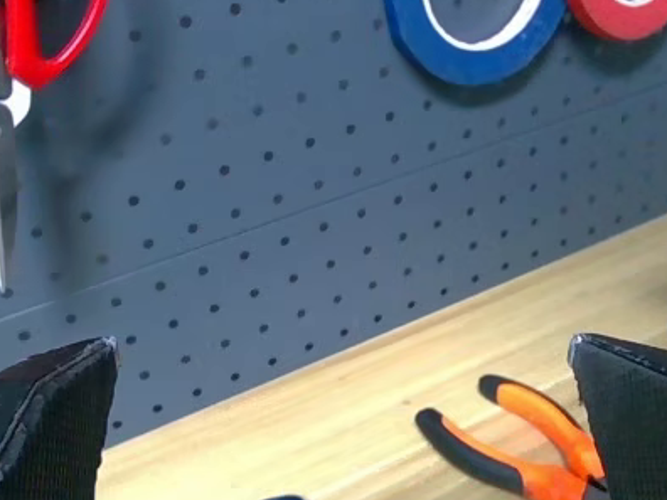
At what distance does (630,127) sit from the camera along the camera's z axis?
451mm

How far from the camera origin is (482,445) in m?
0.321

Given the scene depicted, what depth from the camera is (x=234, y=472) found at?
34.3 centimetres

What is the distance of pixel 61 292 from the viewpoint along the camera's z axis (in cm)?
32.6

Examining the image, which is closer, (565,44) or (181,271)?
(181,271)

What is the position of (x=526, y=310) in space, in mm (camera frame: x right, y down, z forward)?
(122, 40, 431)

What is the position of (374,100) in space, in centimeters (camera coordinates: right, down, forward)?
(2.1, -7.9, 36.2)

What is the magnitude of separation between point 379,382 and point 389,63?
0.179m

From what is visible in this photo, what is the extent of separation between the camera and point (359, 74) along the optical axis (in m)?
0.353

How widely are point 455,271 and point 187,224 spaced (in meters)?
0.181

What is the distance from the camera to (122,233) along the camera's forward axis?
328 mm

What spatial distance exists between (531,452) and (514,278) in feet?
0.521

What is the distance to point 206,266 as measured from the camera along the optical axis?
0.355 meters

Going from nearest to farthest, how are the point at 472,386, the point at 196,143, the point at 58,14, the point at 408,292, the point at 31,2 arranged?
the point at 31,2
the point at 58,14
the point at 196,143
the point at 472,386
the point at 408,292

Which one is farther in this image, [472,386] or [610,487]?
[472,386]

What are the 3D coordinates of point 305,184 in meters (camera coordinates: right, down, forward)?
(-0.016, -0.035, 0.362)

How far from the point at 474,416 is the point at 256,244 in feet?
0.488

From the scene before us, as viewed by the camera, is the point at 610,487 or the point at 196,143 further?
the point at 196,143

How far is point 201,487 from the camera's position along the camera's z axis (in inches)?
13.23

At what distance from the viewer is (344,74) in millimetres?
349

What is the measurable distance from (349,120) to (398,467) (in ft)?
0.600

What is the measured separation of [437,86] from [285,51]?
0.091 metres

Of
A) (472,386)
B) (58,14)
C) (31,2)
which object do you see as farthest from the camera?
(472,386)
